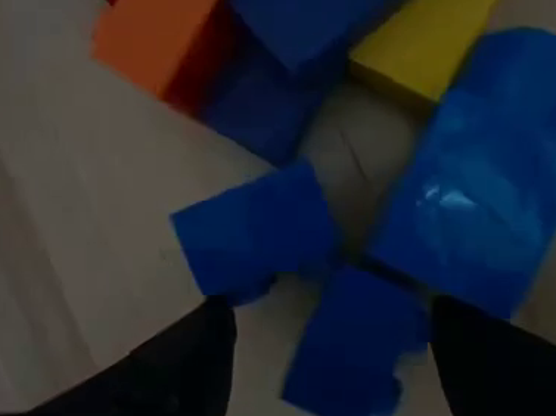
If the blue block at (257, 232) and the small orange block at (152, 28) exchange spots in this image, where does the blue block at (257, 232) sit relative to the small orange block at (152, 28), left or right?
Left
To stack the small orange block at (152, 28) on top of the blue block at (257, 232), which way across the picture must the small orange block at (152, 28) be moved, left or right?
Right
